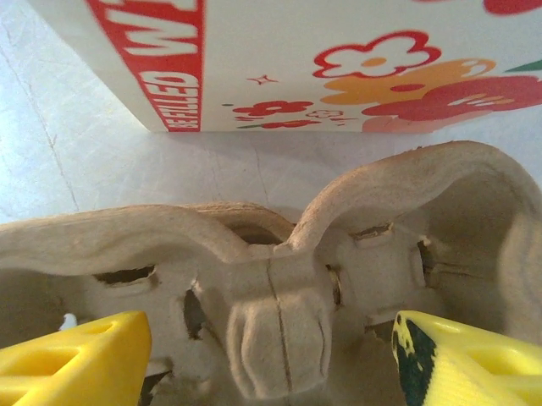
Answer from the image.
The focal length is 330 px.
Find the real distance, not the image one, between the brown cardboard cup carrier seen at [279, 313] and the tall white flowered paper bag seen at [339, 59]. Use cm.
approx. 7.7 centimeters

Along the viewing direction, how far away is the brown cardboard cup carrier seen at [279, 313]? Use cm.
approx. 10.6 centimeters

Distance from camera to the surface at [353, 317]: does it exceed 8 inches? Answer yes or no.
no

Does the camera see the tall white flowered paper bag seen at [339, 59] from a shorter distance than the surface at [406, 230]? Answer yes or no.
yes

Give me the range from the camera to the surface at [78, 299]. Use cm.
approx. 13.0 centimeters

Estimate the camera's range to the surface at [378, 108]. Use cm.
approx. 15.5 centimeters

